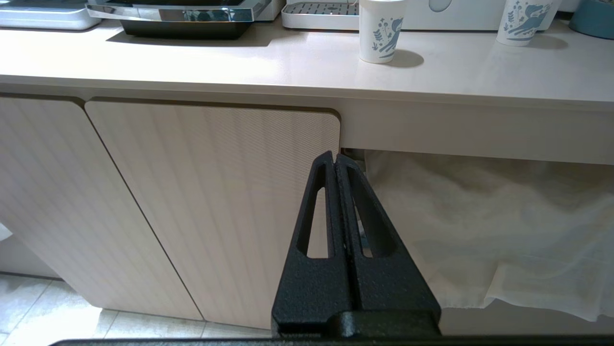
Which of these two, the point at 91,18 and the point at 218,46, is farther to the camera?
the point at 91,18

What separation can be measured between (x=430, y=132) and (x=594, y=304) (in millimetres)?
625

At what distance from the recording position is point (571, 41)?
547 mm

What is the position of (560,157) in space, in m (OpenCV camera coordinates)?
(0.375, -0.025, 0.459)

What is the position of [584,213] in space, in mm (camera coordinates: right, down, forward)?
(591, 83, 660)

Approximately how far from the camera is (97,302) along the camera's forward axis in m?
1.066

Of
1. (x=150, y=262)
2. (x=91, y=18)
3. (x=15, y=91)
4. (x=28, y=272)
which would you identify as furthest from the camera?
(x=28, y=272)

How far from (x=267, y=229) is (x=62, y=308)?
102.2cm

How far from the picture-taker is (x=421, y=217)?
2.388 feet

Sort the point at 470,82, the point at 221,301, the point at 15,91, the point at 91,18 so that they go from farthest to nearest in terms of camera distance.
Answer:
the point at 221,301 → the point at 91,18 → the point at 15,91 → the point at 470,82

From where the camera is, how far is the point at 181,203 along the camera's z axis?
2.067 ft

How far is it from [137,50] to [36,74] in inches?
5.89

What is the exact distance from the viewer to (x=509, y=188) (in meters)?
0.681

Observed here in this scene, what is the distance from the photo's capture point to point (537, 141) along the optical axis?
44.6 cm

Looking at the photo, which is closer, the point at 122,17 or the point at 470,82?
the point at 470,82

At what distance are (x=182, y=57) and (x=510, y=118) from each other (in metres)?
0.507

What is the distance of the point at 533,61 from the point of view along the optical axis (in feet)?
1.592

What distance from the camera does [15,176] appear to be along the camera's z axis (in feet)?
2.137

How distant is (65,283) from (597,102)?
1.636 meters

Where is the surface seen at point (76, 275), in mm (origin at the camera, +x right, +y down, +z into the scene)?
(-699, 306, 938)

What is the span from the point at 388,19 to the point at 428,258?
0.545m

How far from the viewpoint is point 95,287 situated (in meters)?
0.979
